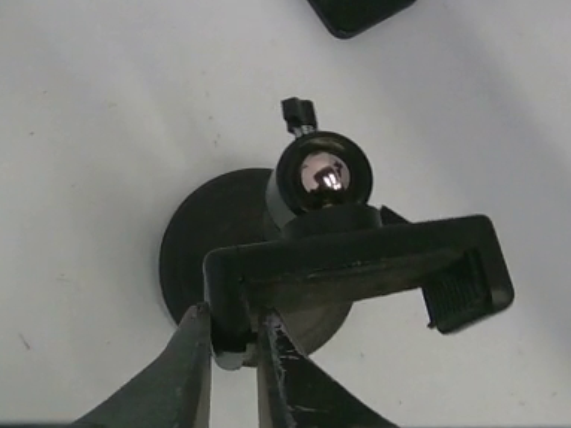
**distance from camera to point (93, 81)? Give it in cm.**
The camera is 34.8 cm from point (93, 81).

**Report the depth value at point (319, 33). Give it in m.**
The depth is 0.378 m.

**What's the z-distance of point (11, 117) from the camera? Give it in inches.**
Roughly 13.2 in from the viewpoint.

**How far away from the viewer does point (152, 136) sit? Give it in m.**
It's about 0.345 m away.

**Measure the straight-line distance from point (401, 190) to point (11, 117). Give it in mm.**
About 238 mm apart.

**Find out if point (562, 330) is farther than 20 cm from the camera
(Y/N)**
Y.

